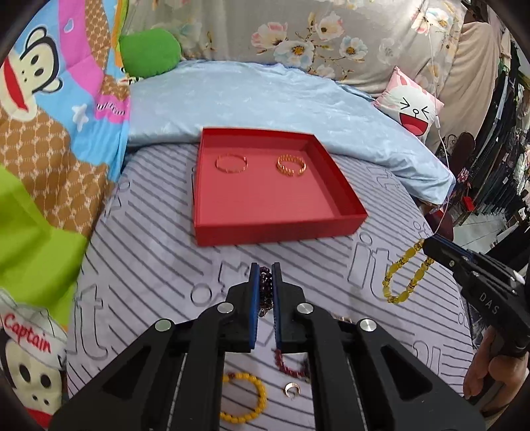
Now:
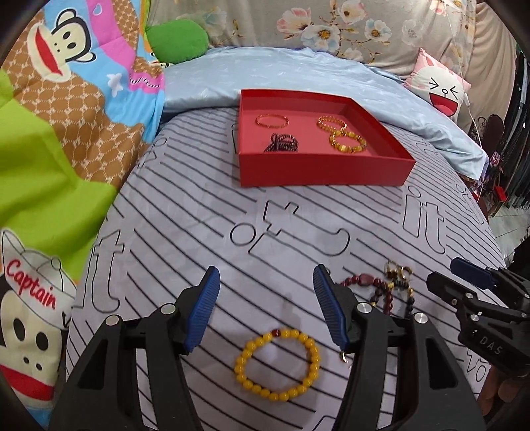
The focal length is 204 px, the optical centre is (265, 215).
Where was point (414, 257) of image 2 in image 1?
[356, 307]
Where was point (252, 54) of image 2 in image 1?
[222, 69]
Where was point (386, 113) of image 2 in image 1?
[349, 146]
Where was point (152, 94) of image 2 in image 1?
[117, 125]
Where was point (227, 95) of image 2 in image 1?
[189, 132]
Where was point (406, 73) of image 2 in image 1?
[378, 91]
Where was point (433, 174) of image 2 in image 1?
[390, 214]
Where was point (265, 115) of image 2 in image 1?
[224, 156]
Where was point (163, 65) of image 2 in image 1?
[133, 80]
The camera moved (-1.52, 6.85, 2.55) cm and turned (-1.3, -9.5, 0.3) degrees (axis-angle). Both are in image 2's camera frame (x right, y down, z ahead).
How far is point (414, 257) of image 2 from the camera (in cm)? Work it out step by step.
Same point in image 1: (356, 307)
Lens distortion: too large to triangulate
Depth by eye ≈ 18.8 cm
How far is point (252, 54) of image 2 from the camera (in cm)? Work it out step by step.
Same point in image 1: (222, 69)
Lens distortion: too large to triangulate
Depth by eye ≈ 74.9 cm
